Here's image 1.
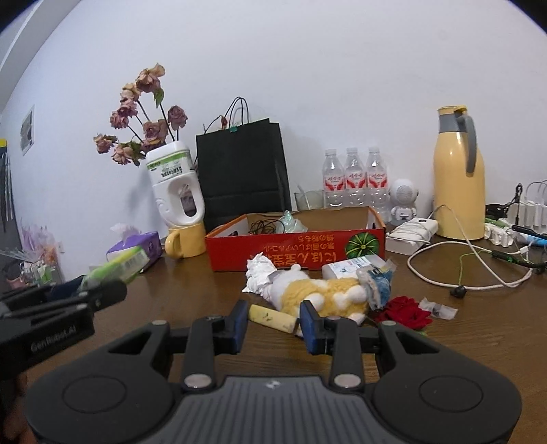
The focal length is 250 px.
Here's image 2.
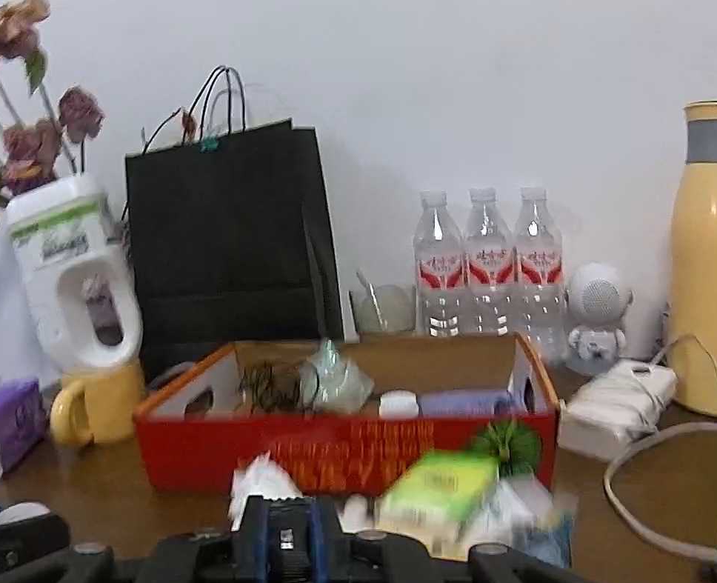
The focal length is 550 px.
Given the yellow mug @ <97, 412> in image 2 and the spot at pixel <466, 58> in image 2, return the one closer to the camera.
yellow mug @ <97, 412> in image 2
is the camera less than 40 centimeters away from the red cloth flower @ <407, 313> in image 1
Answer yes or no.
yes
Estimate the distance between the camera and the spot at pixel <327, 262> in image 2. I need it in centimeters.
70.8
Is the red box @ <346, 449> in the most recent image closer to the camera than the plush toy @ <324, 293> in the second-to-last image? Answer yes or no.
no
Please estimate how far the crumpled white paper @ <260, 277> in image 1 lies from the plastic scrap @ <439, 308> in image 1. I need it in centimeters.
25.7
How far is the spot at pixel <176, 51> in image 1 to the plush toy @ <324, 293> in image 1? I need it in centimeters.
100.4
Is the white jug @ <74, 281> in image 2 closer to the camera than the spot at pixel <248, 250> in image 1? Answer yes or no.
no
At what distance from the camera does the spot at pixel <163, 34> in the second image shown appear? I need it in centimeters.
73.4
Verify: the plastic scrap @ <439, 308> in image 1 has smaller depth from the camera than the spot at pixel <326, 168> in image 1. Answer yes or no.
yes
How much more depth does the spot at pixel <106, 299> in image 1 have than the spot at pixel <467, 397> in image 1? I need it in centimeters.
11.4
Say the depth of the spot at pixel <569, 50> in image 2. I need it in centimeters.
63.4
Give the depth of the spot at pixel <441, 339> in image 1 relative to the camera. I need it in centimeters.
21.4
